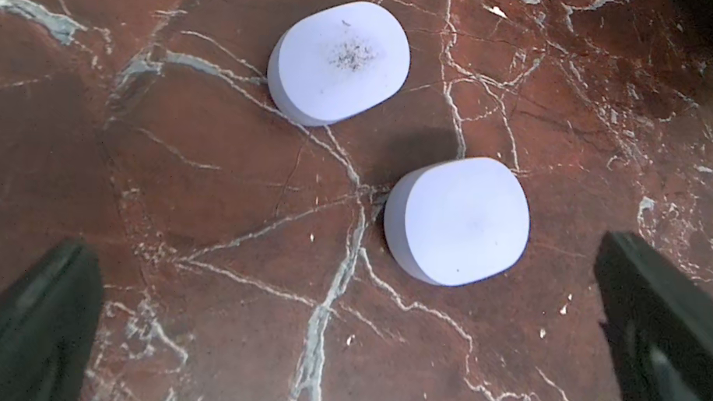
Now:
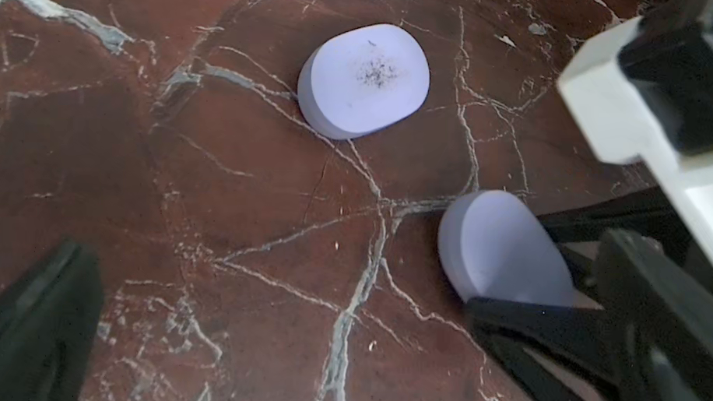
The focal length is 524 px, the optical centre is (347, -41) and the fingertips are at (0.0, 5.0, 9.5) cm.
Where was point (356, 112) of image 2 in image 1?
[328, 98]
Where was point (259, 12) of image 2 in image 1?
out of view
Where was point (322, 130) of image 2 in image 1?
[295, 117]
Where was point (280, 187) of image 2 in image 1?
[250, 179]
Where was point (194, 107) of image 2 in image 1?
[155, 97]
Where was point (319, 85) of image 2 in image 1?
[288, 70]
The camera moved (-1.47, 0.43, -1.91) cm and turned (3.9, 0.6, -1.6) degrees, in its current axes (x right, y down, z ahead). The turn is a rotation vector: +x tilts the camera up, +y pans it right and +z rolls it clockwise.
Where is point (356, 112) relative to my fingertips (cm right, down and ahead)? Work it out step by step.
Same point in image 1: (328, 98)
Lens distortion: small
Without the rotation = (328, 98) rotated by (-3.9, -0.6, 1.6) degrees = (318, 136)
Shift in x = 318 - 356 = -38 px
Pixels from centre = 318 - 347 = -29 px
Depth = (focal length * move right - pixels from centre * move ahead) / shift = (524 * (-1.47) - (-29) * (-1.91)) / (-38) = (-770.28 - 55.39) / (-38) = -825.67 / (-38) = 21.7 cm
Right of the camera ~ 0.3 cm
Down from the camera ~ 5.9 cm
From the fingertips = (right, down, depth) - fingertips = (0.3, 5.9, 21.7) - (0.0, 5.0, 9.5) = (0.3, 0.9, 12.2) cm
Is that point where the fingertips would close? no
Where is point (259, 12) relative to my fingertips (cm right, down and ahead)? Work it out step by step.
Same point in image 1: out of view, so can't triangulate
Depth ~ 24.3 cm
Right of the camera ~ -4.1 cm
Down from the camera ~ 2.3 cm
From the fingertips = (right, down, depth) - fingertips = (-4.1, 2.3, 24.3) - (0.0, 5.0, 9.5) = (-4.1, -2.7, 14.8) cm
Is that point where the fingertips would close? no
